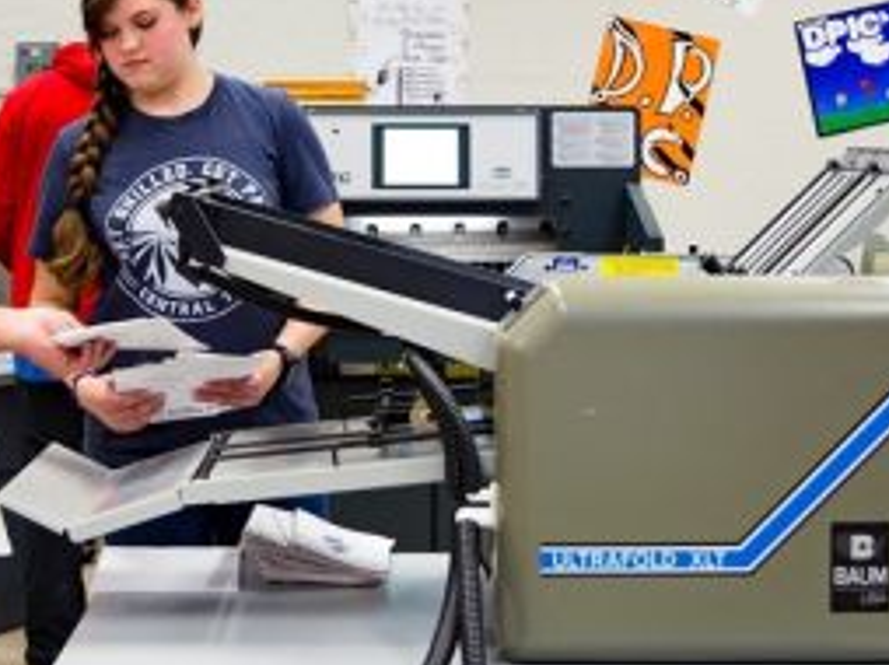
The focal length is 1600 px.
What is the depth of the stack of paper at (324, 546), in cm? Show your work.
Edge pixels: (237, 546), (393, 548)
Physical size ≈ 15.8 cm
Size in the image = √((393 - 237)² + (548 - 546)²) = 156 px
Depth = focal length · physical size / size in the image = 1600 · 15.8 / 156 = 162.1 cm
